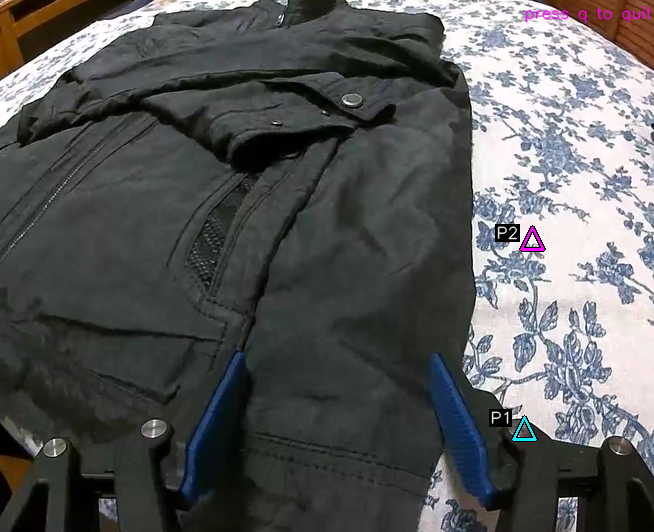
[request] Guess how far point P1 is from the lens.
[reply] Around 72 mm.
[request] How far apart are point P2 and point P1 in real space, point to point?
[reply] Somewhere around 113 mm.
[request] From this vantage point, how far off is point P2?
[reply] Close to 157 mm.
